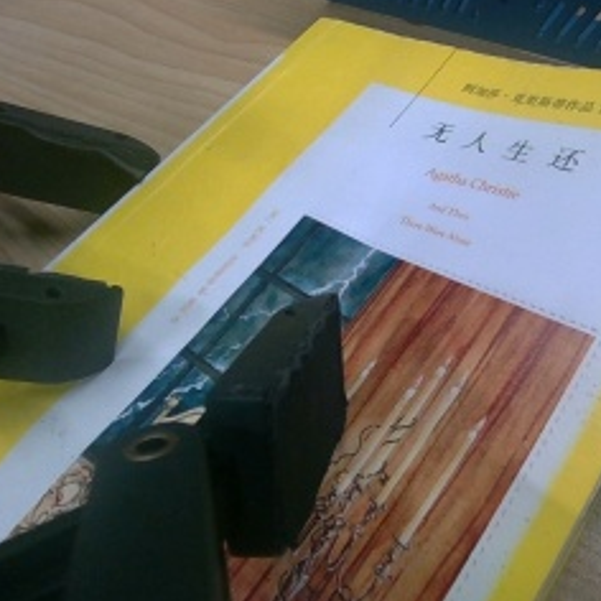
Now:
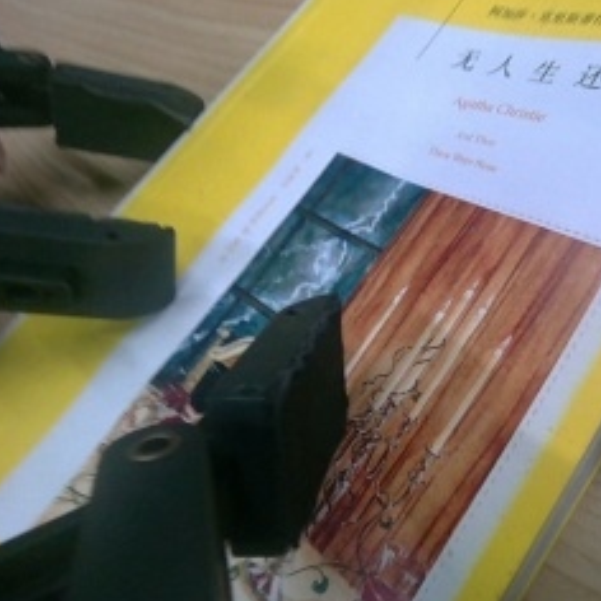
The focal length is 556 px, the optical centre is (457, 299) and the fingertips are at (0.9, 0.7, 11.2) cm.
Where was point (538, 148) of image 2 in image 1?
[513, 226]
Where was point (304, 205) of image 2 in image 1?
[267, 267]
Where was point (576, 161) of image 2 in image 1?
[551, 241]
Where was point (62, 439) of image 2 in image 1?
out of view
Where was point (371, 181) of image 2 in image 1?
[340, 246]
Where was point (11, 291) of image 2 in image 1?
out of view
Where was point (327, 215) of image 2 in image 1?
[291, 279]
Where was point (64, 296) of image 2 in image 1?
out of view
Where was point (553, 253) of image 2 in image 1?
[528, 333]
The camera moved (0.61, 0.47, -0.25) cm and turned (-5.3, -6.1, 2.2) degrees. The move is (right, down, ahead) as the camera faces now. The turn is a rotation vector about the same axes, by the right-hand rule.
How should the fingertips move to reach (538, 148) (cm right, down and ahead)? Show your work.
Same point in image 1: (513, 226)
Lens distortion: small
Without the rotation = (513, 226) rotated by (5.3, 6.1, -2.2) degrees = (571, 168)
Shift in x = 571 - 538 = 33 px
Pixels from centre = 571 - 457 = 114 px
Depth = (focal length × move right - pixels from centre × move ahead) / shift = (556 × 0.61 - 114 × (-0.25)) / 33 = (339.16 - (-28.5)) / 33 = 367.66 / 33 = 11.1 cm
Right of the camera = (x - centre x) × depth / focal length = (538 - 457) × 11.1 / 556 = 1.6 cm
Down from the camera = (y - centre y) × depth / focal length = (148 - 299) × 11.1 / 556 = -3.0 cm
From the fingertips = (right, down, depth) - fingertips = (1.6, -3.0, 11.1) - (0.9, 0.7, 11.2) = (0.7, -3.7, -0.1) cm
Between the fingers? no
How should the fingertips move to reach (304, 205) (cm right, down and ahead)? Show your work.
Same point in image 1: (267, 267)
Lens distortion: small
Without the rotation = (267, 267) rotated by (5.3, 6.1, -2.2) degrees = (328, 223)
Shift in x = 328 - 304 = 24 px
Pixels from centre = 328 - 457 = -129 px
Depth = (focal length × move right - pixels from centre × move ahead) / shift = (556 × 0.61 - (-129) × (-0.25)) / 24 = (339.16 - 32.25) / 24 = 306.91 / 24 = 12.8 cm
Right of the camera = (x - centre x) × depth / focal length = (304 - 457) × 12.8 / 556 = -3.5 cm
Down from the camera = (y - centre y) × depth / focal length = (205 - 299) × 12.8 / 556 = -2.2 cm
From the fingertips = (right, down, depth) - fingertips = (-3.5, -2.2, 12.8) - (0.9, 0.7, 11.2) = (-4.4, -2.9, 1.6) cm
Between the fingers? no
